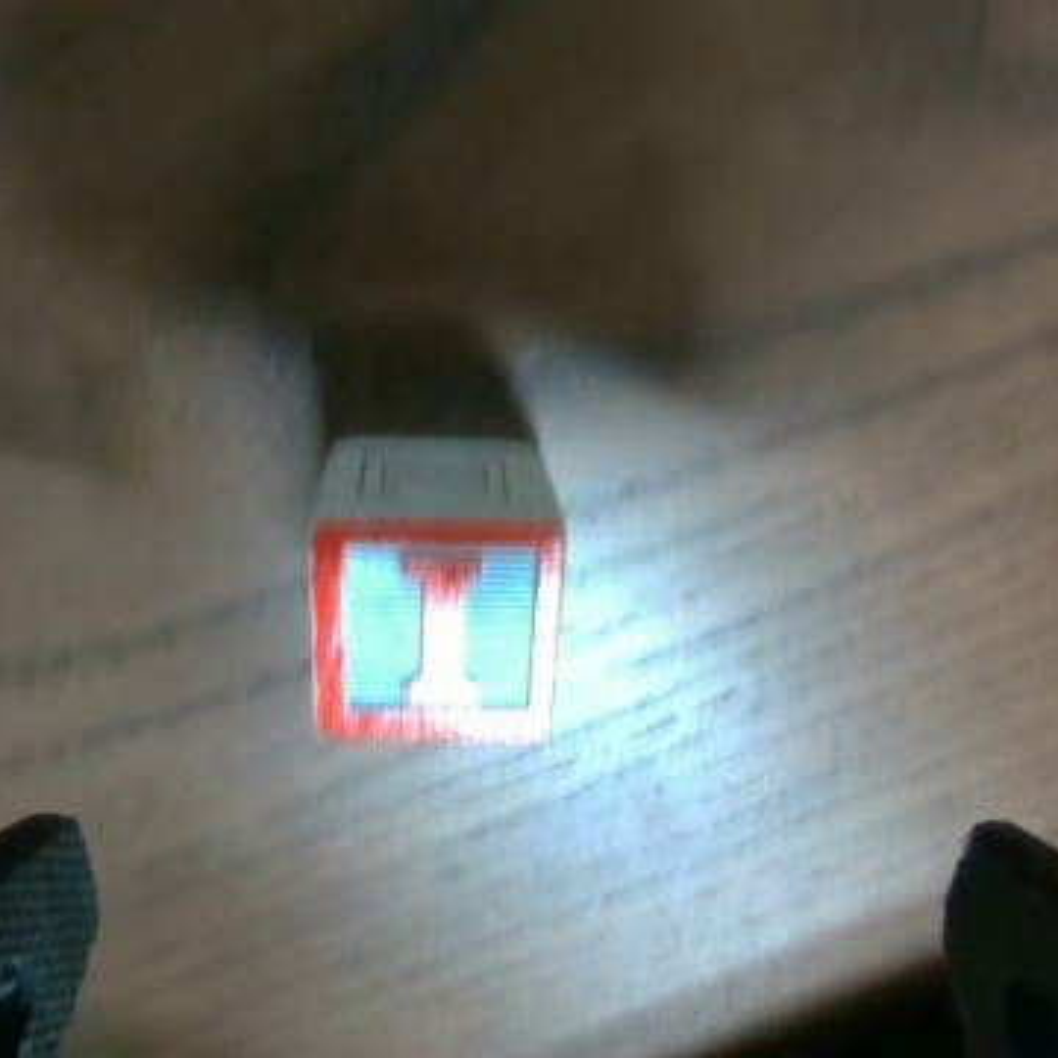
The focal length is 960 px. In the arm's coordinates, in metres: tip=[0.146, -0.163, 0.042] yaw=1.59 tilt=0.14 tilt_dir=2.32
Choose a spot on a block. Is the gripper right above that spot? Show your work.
Block: at (436, 542)
Going straight down, the gripper lands at: (484, 735)
Offset right in the picture ≈ -0.005 m
Offset up in the picture ≈ 0.026 m
Picture right, in the arm's axes = (cos(yaw), sin(yaw)) = (cos(1.59), sin(1.59)) = (-0.019, 1.000)
Picture up, in the arm's axes = (-sin(yaw), cos(yaw)) = (-1.000, -0.019)
Move = offset right × picture right + offset up × picture up = -0.005 × (-0.019, 1.000) + 0.026 × (-1.000, -0.019) = (-0.026, -0.005) m
New position = tip + move = (0.146, -0.163) + (-0.026, -0.005) = (0.120, -0.168) m
Length of the move = √((-0.026)² + (-0.005)²) = 0.026 m
Lined up (within 0.02 m)? 0.026 ≥ 0.02, so no
